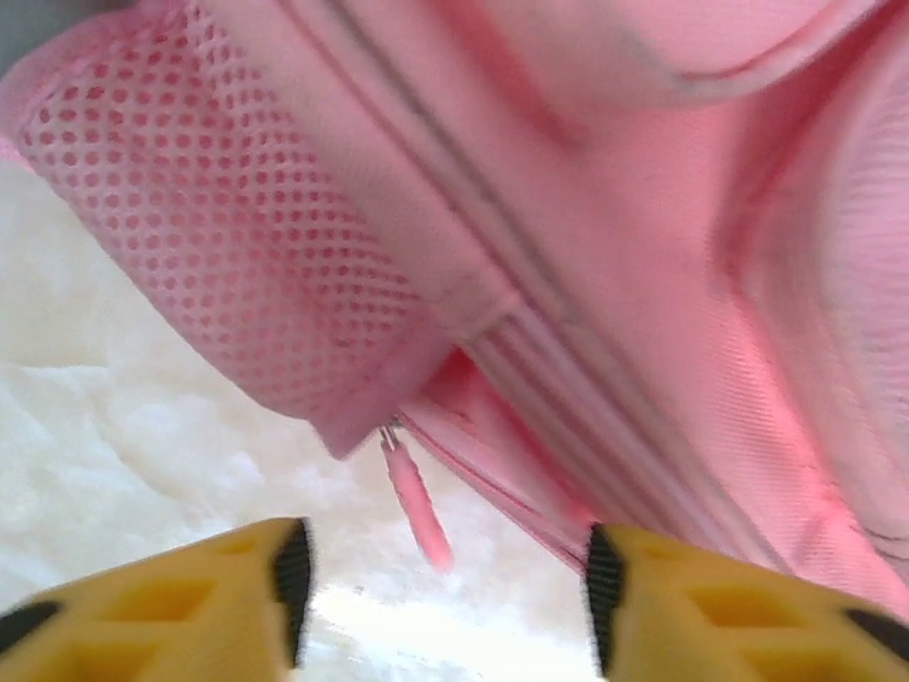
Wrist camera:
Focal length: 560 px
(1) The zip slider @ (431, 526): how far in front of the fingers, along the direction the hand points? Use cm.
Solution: Close to 5.3 cm.
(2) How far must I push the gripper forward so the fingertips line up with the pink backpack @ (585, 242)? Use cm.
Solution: 1.0 cm ahead.
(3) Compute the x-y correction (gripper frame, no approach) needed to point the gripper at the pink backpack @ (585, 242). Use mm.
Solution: Shift 19 mm to the right and 50 mm up.
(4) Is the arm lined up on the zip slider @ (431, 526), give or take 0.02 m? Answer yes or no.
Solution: no
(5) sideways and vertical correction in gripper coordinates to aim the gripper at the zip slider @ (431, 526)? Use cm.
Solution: The sideways and vertical offset from the gripper's axis to the zip slider @ (431, 526) is 0.5 cm to the left and 4.6 cm down.
